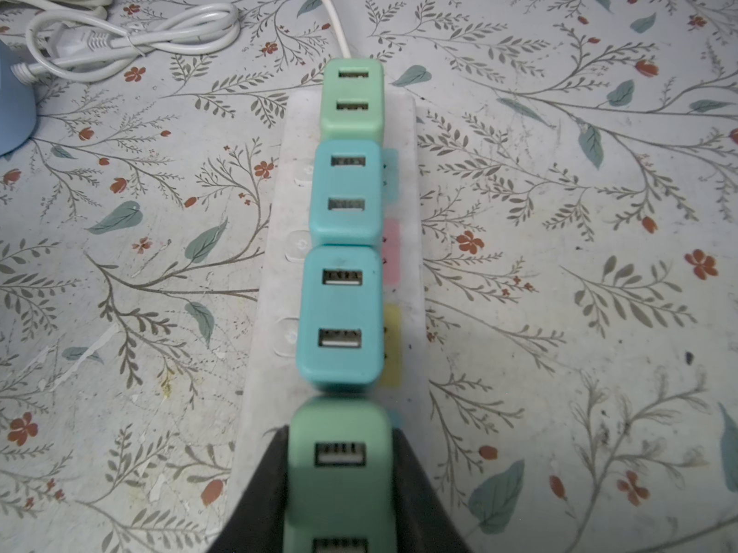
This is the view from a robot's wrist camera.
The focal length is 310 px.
how far away is pixel (350,89) from the camera in this shot
No need to be exact. 5 in.
how far away is pixel (154,251) from the camera in this shot
No need to be exact. 7 in.
how far away is pixel (336,196) from the camera in this shot
No need to be exact. 4 in.
how far away is pixel (122,192) from the camera in this shot
No need to be exact. 7 in.
how far away is pixel (27,511) from the camera in this shot
No need to be exact. 5 in.
how far away is pixel (46,336) from the camera in this shot
No need to be exact. 6 in.
